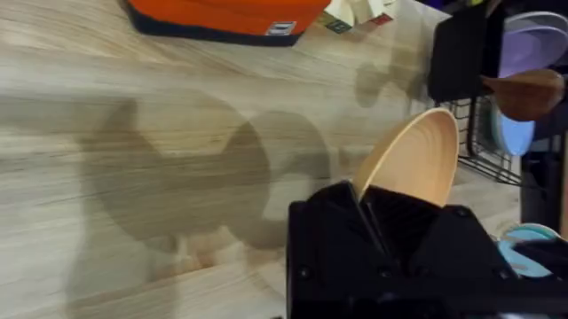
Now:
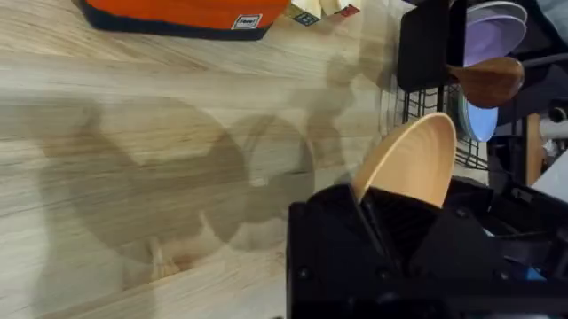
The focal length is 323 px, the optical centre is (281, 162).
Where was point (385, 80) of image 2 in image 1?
[415, 89]
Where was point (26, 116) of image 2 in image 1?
[72, 112]
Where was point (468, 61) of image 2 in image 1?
[503, 72]
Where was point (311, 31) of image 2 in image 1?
[342, 39]
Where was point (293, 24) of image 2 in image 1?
[325, 31]
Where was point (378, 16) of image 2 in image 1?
[412, 24]
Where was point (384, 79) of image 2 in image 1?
[415, 88]
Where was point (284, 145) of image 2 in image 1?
[310, 150]
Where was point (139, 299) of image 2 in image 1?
[164, 292]
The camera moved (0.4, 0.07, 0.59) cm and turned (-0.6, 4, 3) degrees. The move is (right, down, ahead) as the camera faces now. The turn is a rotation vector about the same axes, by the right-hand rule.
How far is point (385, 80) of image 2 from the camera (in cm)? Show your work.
Same point in image 1: (415, 89)
Lens distortion: small
Without the rotation = (415, 89) rotated by (0.6, -4, -3) degrees = (386, 81)
Shift in x = 386 - 385 = 1 px, too small to triangulate
Estimated depth ≈ 61.5 cm
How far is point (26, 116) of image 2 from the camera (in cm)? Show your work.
Same point in image 1: (72, 112)
Lens distortion: small
Without the rotation = (72, 112) rotated by (0.6, -4, -3) degrees = (35, 118)
Shift in x = 35 - 26 = 9 px, too small to triangulate
Estimated depth ≈ 27.7 cm
